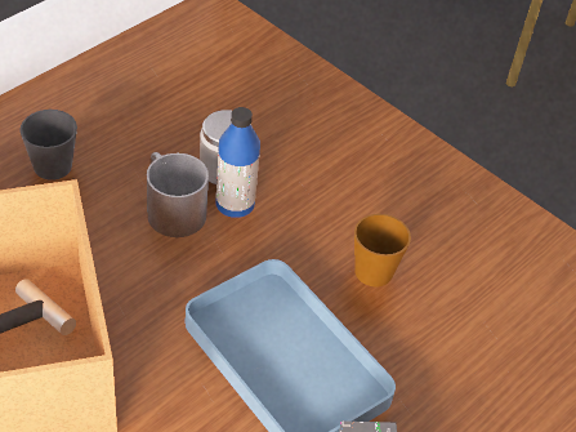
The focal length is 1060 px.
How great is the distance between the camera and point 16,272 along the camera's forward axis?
1.513 m

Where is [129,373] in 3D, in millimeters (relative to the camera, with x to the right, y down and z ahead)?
(-214, 213, 1420)

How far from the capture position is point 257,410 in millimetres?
1384

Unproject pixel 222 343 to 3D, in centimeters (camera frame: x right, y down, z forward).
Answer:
(-9.1, 17.7, 146.3)

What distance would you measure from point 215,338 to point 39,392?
0.303 metres

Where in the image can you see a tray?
[289,357]

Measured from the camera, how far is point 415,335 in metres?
1.507

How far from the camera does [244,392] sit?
4.578 ft

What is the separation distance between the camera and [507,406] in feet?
4.731

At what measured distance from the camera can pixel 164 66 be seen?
1.854 m

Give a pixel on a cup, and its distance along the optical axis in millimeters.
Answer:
(379, 240), 1571 millimeters

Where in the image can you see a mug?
(177, 182)

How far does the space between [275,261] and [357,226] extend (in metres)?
0.128

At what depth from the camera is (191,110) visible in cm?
178.3

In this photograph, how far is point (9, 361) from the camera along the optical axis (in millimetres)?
1410
